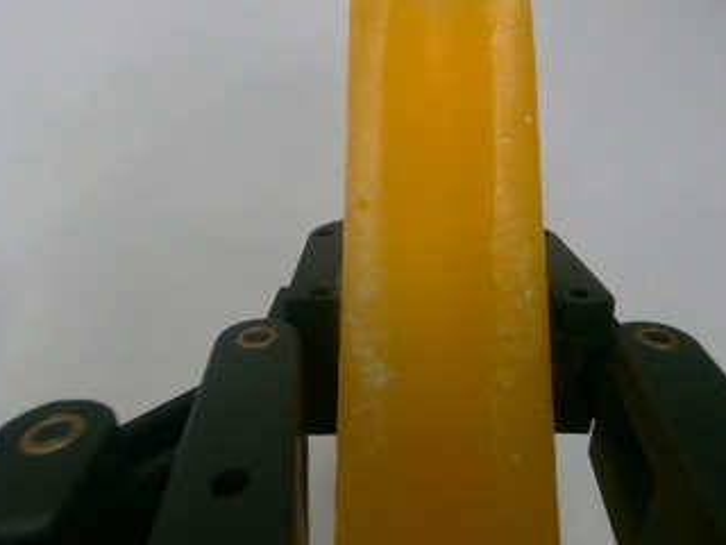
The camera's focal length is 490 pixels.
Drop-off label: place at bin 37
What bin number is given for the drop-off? Bin 37
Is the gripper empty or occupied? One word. Occupied
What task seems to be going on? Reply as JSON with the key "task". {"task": "gripping a long yellow-orange object"}
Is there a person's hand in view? No, there is no hand in view.
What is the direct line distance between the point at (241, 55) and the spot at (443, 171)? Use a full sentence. In the real scene, the point at (241, 55) and the spot at (443, 171) are separated by 6.9 inches, point to point.
